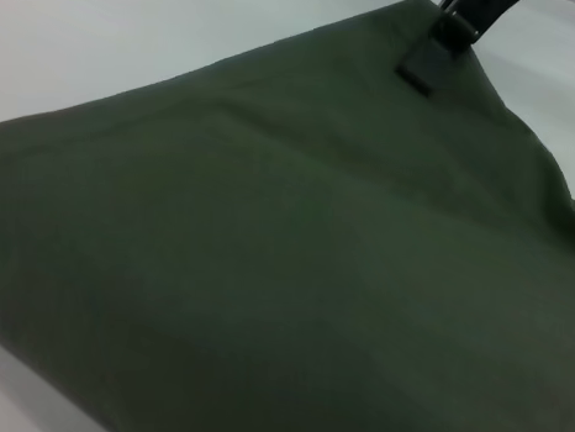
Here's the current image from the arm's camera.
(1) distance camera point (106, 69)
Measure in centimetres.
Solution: 38.3 cm
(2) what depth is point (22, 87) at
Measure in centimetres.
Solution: 34.9 cm
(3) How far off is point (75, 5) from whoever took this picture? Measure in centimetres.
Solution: 43.9 cm
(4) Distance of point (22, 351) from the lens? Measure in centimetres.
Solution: 22.5 cm
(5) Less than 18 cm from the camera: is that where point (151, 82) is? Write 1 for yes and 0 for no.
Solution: 0
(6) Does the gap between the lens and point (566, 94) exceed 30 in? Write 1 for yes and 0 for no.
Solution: 0
